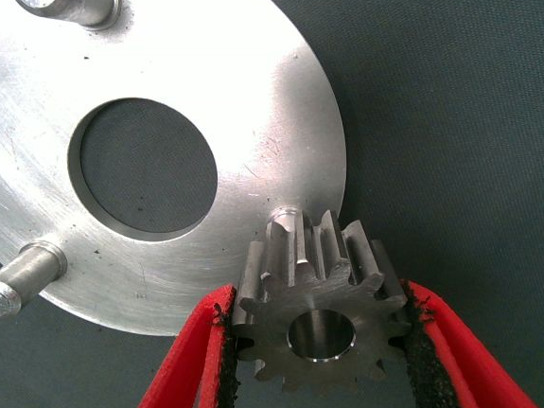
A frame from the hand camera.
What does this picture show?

A gripper with red fingers holds a metal gear near a round metal plate that has a central hole and upright pins, on a dark surface.

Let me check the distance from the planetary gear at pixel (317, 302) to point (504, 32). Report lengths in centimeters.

10.0 centimeters

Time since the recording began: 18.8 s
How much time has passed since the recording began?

18.8 s have passed since the recording began.

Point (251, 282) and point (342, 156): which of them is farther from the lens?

Point (342, 156)

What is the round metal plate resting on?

The plate is resting on a dark, fabric-like surface.

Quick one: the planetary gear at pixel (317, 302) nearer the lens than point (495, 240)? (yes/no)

Yes

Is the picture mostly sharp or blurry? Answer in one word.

Sharp

